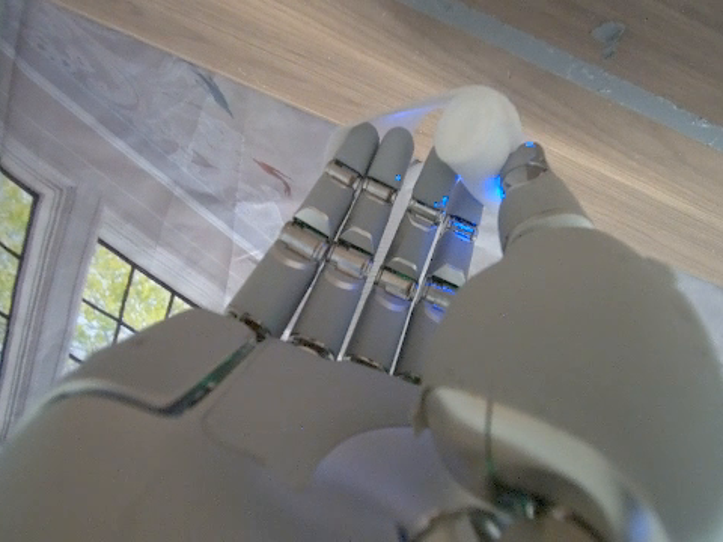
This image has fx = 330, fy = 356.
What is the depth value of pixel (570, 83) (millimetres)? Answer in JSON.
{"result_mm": 208}
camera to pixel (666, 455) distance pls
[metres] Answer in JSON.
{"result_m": 0.040}
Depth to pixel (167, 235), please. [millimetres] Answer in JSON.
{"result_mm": 442}
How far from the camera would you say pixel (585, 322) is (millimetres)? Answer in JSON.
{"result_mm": 48}
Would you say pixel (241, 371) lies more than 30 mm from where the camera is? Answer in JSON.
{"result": true}
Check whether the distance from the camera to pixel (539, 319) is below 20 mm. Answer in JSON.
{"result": false}
